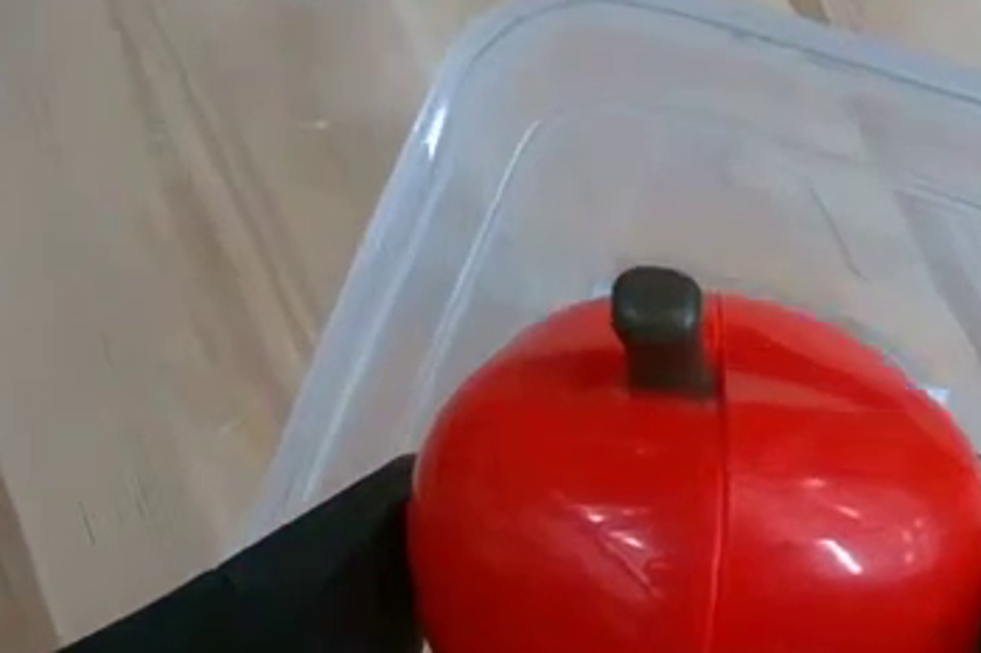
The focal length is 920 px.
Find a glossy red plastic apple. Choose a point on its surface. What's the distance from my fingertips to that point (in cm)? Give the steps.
Where the fingertips would meet: at (697, 491), depth ≈ 10.9 cm
Glossy red plastic apple: at (707, 514), depth ≈ 7.7 cm
Forward = object depth - fingertip depth = 7.7 - 10.9 = -3.2 cm
Right of the fingertips ≈ -0.2 cm
Down from the fingertips ≈ -0.4 cm
Straight-line distance = sqrt(forward^2 + right^2 + down^2) = sqrt((-3.2)^2 + (-0.2)^2 + (-0.4)^2) = 3.2 cm
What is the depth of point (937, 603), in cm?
7.9
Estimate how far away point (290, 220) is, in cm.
22.2
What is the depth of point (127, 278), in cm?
22.3
